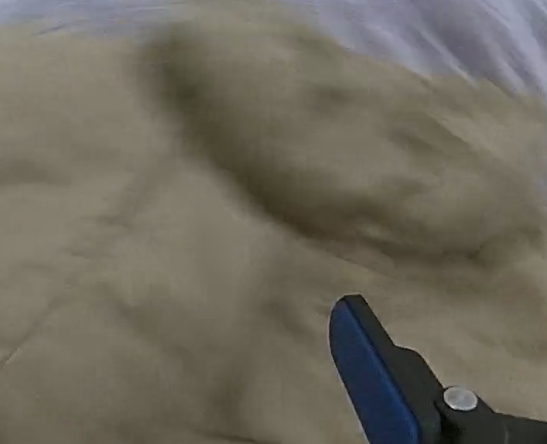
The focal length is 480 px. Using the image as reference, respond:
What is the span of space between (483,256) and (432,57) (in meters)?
0.200

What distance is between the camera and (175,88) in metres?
0.206

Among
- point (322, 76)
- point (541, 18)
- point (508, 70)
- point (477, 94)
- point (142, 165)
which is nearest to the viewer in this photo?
point (142, 165)

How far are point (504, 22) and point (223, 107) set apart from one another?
34.3 centimetres

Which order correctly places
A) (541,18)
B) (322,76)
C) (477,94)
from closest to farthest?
(322,76) → (477,94) → (541,18)

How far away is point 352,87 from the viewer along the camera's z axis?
0.754ft

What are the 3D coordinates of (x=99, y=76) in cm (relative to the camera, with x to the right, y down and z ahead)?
(-7.9, -6.7, 20.3)

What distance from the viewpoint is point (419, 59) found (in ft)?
1.181

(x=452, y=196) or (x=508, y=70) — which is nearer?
(x=452, y=196)

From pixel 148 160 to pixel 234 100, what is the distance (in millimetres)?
46

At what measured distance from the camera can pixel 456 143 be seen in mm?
236

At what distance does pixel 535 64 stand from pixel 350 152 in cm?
30.3

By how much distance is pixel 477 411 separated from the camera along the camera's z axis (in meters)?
0.079

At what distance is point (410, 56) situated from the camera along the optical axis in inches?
14.15

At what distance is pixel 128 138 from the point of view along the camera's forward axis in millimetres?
197

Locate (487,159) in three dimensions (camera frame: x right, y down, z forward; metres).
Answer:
(0.115, -0.030, 0.235)

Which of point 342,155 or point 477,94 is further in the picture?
point 477,94

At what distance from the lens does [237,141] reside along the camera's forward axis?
0.666 ft

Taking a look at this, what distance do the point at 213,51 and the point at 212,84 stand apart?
0.017 meters

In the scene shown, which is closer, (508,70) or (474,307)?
(474,307)

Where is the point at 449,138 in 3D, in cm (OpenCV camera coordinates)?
(9.4, -4.2, 23.7)

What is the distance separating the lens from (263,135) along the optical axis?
204mm

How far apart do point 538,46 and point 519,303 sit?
0.325m
